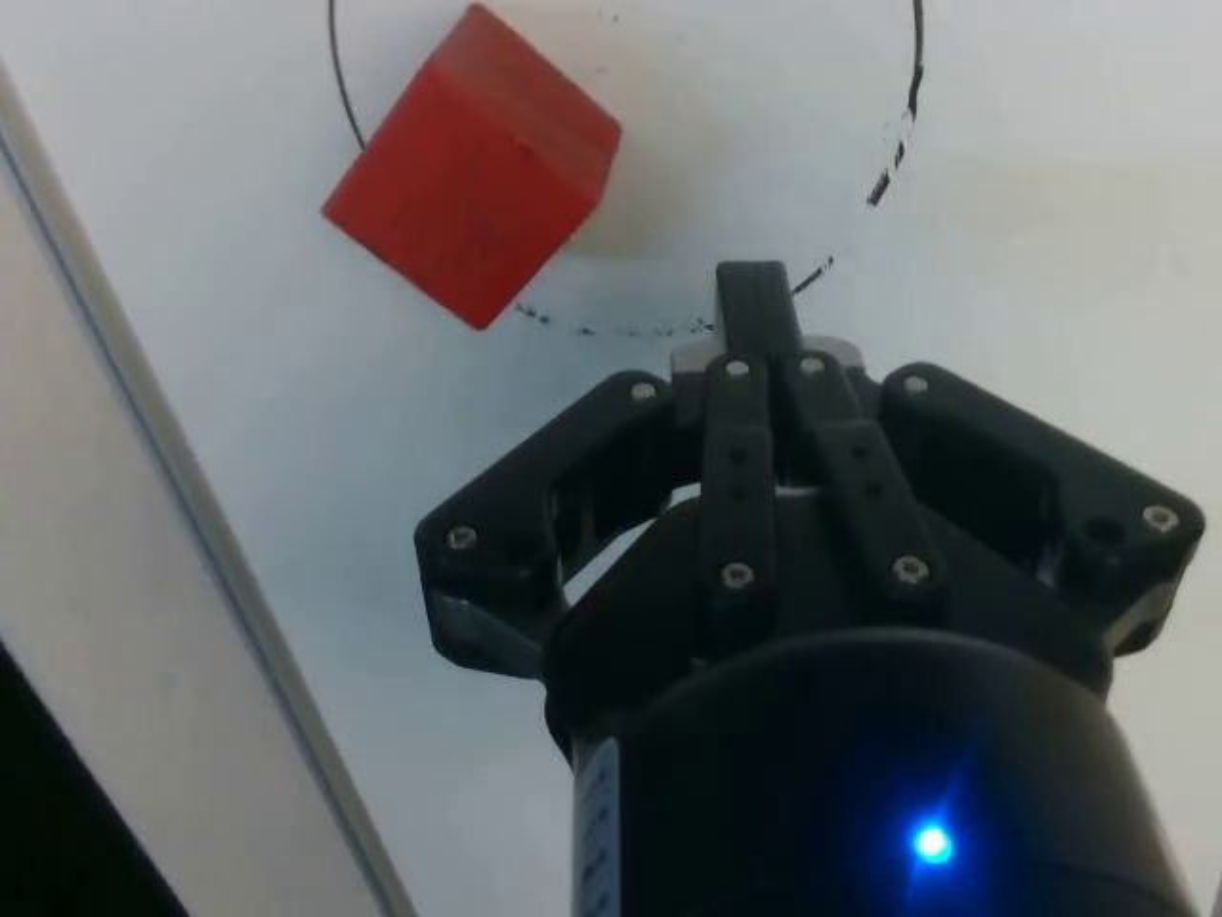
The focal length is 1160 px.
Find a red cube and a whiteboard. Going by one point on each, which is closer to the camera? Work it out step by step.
Red cube: pixel (485, 167), depth ≈ 25.0 cm
Whiteboard: pixel (1033, 256), depth ≈ 31.2 cm
Depths: 25.0 < 31.2
Closer to the camera: red cube
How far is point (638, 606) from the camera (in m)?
0.148
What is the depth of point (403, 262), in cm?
26.7
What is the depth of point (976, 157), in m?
0.297
